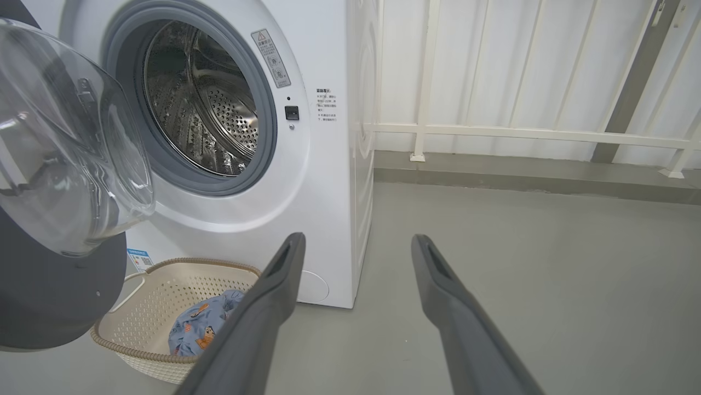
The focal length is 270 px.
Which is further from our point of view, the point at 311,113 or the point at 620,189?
the point at 620,189

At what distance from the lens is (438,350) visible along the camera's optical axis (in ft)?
1.788

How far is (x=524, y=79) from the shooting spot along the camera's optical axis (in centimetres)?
106.1

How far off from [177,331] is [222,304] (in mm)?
102

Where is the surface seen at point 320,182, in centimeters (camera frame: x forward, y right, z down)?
(45.8, -4.6, -2.3)

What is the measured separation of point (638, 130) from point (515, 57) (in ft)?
2.158

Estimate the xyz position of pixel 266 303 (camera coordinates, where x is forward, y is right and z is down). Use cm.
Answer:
(6.7, -2.0, 2.7)

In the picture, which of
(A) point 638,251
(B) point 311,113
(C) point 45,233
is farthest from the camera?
(A) point 638,251

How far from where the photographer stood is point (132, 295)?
542 millimetres

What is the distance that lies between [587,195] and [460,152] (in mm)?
541

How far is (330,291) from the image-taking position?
59.0 centimetres

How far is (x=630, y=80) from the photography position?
1.007m

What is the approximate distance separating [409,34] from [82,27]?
39.72 inches

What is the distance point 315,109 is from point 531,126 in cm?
114.7

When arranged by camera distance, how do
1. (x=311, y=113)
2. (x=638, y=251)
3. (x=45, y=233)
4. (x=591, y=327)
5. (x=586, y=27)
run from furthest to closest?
(x=586, y=27) > (x=638, y=251) > (x=591, y=327) > (x=311, y=113) > (x=45, y=233)

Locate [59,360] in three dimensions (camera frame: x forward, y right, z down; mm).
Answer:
(532, -601, 342)

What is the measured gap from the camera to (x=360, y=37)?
0.414 meters

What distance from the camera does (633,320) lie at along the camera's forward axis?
577 millimetres

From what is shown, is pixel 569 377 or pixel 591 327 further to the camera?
pixel 591 327

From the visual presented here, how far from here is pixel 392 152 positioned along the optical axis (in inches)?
52.28

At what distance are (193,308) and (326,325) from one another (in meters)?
0.278

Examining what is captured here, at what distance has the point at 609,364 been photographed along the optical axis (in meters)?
0.499

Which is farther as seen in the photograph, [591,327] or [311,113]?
[591,327]
